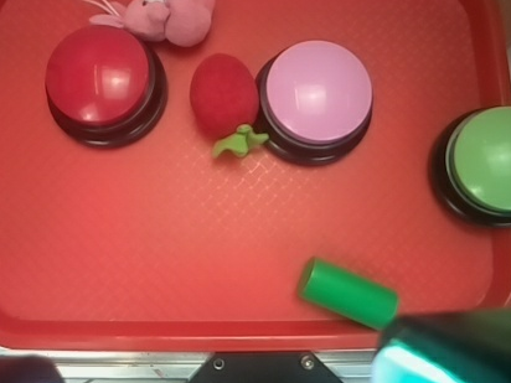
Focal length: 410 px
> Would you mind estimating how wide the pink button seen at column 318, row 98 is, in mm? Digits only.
75
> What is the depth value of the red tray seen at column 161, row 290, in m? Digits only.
0.296
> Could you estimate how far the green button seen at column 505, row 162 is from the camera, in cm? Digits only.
26.0
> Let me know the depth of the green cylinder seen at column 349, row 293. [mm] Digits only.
270
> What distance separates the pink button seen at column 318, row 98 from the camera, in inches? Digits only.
10.8
